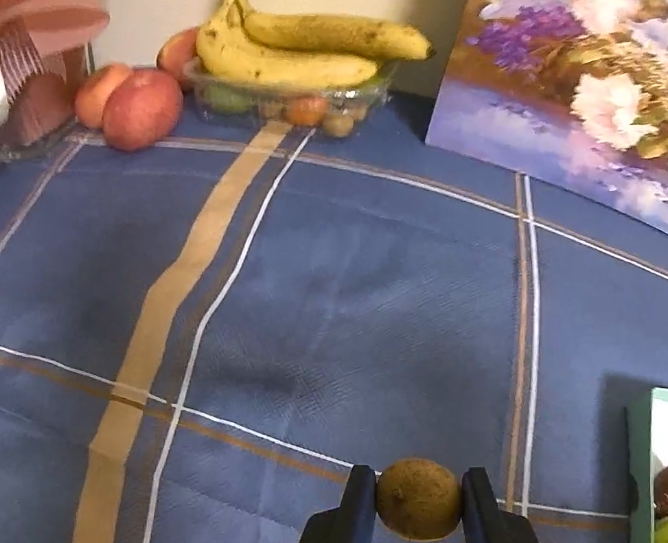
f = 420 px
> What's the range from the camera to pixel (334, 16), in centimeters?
33.4
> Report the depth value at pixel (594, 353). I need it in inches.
9.7
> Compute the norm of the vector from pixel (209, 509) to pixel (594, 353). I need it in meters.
0.261
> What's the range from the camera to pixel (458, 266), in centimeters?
28.2
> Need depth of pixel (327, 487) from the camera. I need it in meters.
0.192
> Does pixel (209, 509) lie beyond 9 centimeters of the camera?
yes
